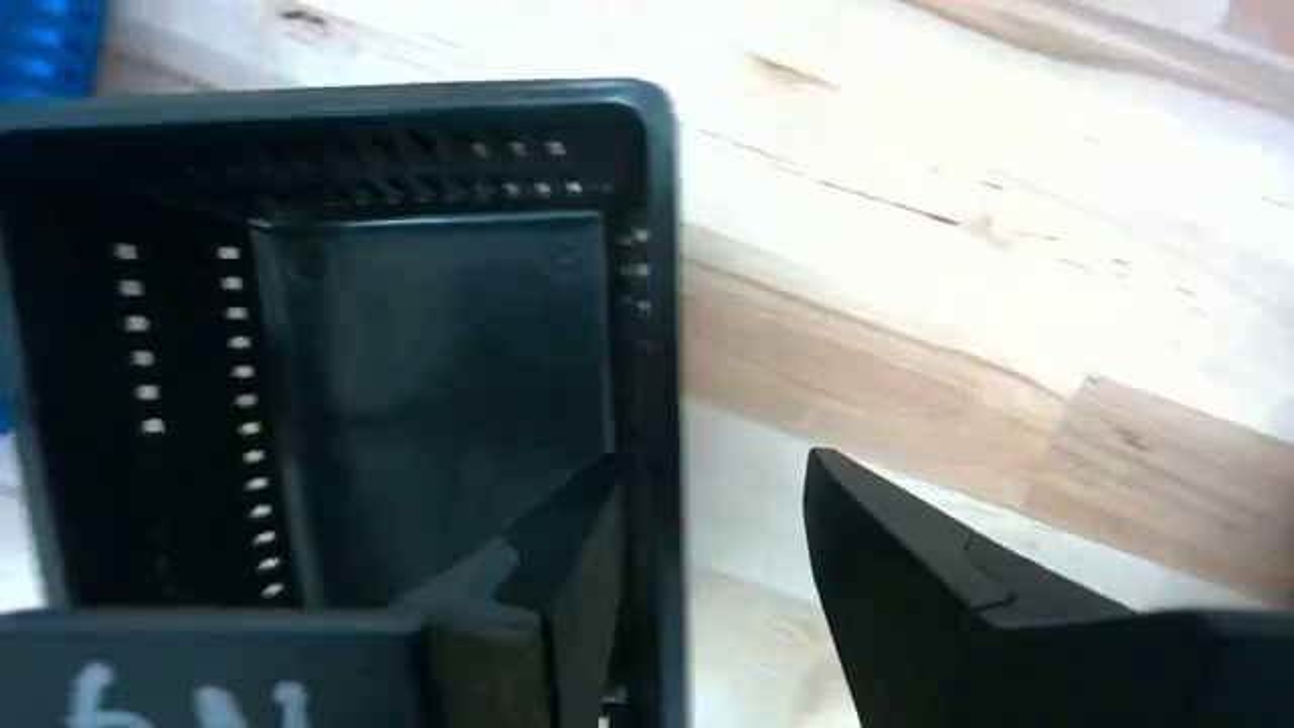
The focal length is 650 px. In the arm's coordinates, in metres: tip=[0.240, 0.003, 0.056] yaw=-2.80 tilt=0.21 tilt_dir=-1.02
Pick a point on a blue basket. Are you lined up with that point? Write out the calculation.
Blue basket: pixel (47, 47)
Going straight down, the gripper lands at: (701, 397)
Gap right in the image ~ -0.150 m
Gap up in the image ~ 0.083 m
Image right, in the arm's axes = (cos(yaw), sin(yaw)) = (cos(-2.80), sin(-2.80)) = (-0.942, -0.335)
Image up, in the arm's axes = (-sin(yaw), cos(yaw)) = (0.335, -0.942)
Move = gap right * image right + gap up * image up = -0.150 * (-0.942, -0.335) + 0.083 * (0.335, -0.942) = (0.169, -0.028) m
Target = tip + move = (0.240, 0.003) + (0.169, -0.028) = (0.409, -0.025) m
Distance to move = sqrt(0.169**2 + (-0.028)**2) = 0.171 m
Lined up (within 0.02 m)? 0.171 >= 0.02, so no
